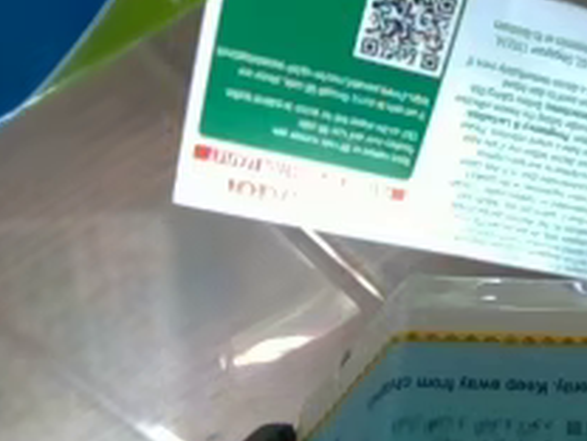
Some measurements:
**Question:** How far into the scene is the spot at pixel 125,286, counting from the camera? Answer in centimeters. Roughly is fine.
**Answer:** About 21 cm

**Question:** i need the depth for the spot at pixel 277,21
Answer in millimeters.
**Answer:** About 140 mm

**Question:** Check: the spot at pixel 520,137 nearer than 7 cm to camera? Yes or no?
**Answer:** No

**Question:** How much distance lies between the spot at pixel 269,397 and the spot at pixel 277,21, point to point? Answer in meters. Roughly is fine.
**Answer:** About 0.11 m

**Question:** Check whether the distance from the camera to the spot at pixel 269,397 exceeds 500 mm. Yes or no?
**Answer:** No

